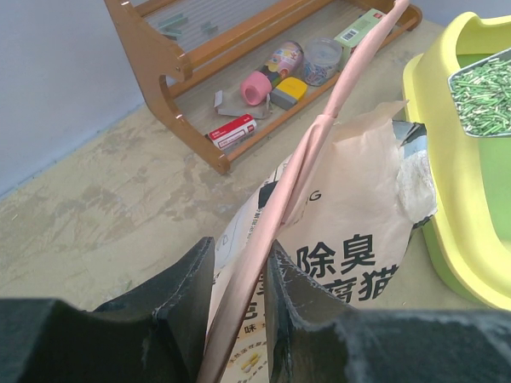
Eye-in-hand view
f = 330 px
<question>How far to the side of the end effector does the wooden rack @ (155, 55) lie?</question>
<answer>0.107 m left</answer>
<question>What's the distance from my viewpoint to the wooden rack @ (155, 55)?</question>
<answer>roughly 0.377 m</answer>
